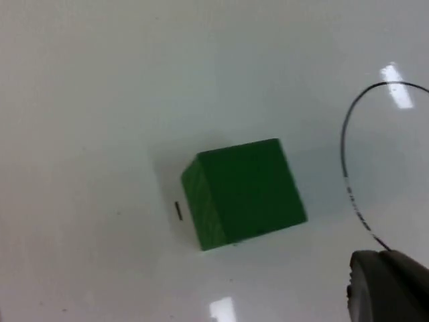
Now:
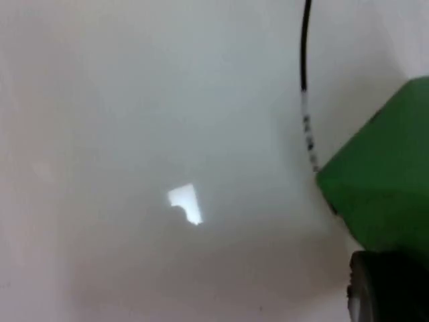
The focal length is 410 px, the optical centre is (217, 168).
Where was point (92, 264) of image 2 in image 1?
[270, 246]
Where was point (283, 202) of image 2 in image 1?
[347, 228]
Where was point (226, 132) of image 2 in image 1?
[319, 195]
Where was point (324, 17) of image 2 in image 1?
[358, 148]
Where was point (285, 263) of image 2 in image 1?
[351, 257]
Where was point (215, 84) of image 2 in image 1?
[313, 175]
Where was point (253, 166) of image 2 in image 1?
[332, 210]
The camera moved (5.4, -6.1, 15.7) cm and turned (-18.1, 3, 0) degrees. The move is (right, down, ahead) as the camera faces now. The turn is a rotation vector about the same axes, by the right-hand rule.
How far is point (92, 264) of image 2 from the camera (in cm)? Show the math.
In image 1: (270, 246)
Lens distortion: small
Without the rotation = (270, 246) rotated by (18.1, -3, 0) degrees = (248, 115)
Shift in x = 248 - 92 = 156 px
Pixels from centre = 248 - 217 = 31 px
Depth = (focal length * move right - pixels from centre * move ahead) / shift = (410 * 5.4 - 31 * 15.7) / 156 = (2214 - 486.7) / 156 = 1727.3 / 156 = 11.1 cm
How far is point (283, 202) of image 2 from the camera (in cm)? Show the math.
In image 1: (347, 228)
Lens distortion: small
Without the rotation = (347, 228) rotated by (18.1, -3, 0) degrees = (324, 97)
Shift in y = 97 - 202 = -105 px
Pixels from centre = 97 - 168 = -71 px
Depth = (focal length * move down - pixels from centre * move ahead) / shift = (410 * (-6.1) - (-71) * 15.7) / (-105) = (-2501 - (-1114.7)) / (-105) = -1386.3 / (-105) = 13.2 cm
